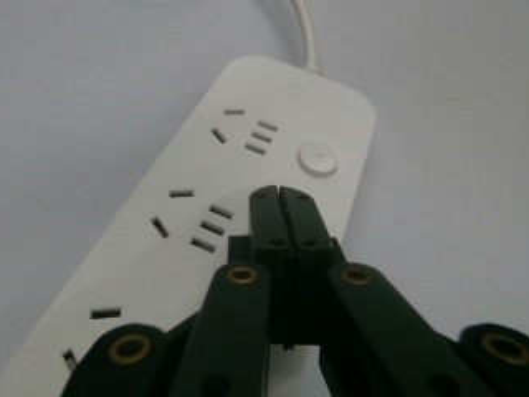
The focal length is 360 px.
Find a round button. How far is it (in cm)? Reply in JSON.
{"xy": [318, 157], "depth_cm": 12.7}
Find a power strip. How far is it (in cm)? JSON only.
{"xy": [222, 215], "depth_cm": 11.4}
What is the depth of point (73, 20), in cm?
20.6
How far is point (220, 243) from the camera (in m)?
0.107
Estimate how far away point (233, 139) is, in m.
0.130
